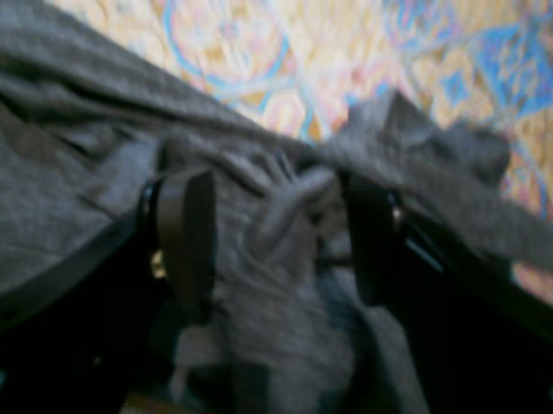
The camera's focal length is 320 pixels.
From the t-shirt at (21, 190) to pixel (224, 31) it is 0.160 m.
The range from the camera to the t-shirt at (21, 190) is 0.151 m.
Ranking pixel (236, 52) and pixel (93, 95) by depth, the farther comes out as pixel (236, 52).
